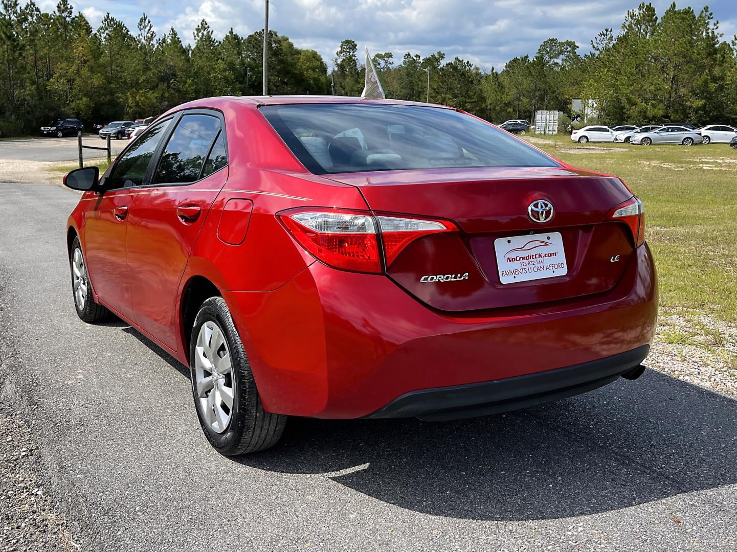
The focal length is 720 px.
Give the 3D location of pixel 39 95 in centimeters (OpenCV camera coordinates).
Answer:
(-2975, -1633, 6494)

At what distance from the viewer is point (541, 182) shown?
9.45 feet

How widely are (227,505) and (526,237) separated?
1.59 metres

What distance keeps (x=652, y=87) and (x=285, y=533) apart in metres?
69.0

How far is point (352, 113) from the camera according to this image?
368 cm

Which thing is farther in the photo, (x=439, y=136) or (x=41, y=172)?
(x=41, y=172)

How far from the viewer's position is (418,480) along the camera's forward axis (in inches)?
122

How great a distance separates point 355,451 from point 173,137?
6.75 feet

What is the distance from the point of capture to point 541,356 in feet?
9.20

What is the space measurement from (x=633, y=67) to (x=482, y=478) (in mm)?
70759

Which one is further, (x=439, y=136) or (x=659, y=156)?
(x=659, y=156)

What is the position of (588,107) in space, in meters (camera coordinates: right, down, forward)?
(22.67, -17.39, 73.94)

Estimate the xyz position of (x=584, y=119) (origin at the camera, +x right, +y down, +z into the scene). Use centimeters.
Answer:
(2306, -1675, 7681)

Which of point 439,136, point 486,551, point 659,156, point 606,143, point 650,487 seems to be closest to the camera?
point 486,551

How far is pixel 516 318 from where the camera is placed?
2.75 m

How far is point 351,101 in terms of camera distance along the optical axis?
12.9ft

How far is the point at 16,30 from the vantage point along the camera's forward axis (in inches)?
2756

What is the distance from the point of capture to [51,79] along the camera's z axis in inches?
2783

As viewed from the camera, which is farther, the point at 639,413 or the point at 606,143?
the point at 606,143

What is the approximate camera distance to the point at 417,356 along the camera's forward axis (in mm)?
2615

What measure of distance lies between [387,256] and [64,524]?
1586 mm

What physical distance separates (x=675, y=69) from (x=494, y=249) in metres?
68.7

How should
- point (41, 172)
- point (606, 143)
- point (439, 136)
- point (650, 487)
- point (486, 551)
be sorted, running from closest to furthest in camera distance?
1. point (486, 551)
2. point (650, 487)
3. point (439, 136)
4. point (41, 172)
5. point (606, 143)
